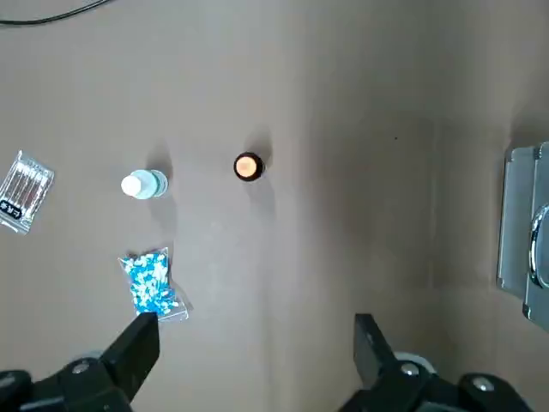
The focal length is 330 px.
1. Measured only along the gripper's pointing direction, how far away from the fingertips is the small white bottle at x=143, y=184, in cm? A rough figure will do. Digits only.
34
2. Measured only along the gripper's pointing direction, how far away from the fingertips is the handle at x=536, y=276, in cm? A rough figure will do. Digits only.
28
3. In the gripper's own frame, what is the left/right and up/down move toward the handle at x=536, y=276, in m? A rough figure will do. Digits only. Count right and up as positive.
0.35, -0.07
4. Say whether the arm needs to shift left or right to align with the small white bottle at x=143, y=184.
left
